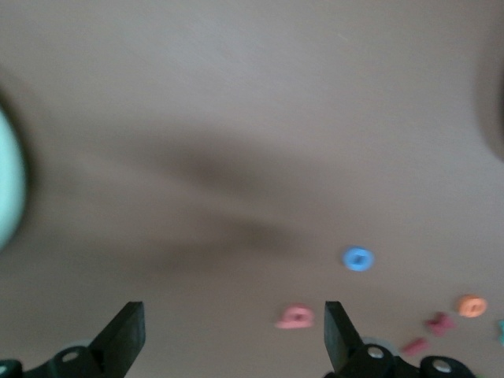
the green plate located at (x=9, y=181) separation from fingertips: 212 millimeters
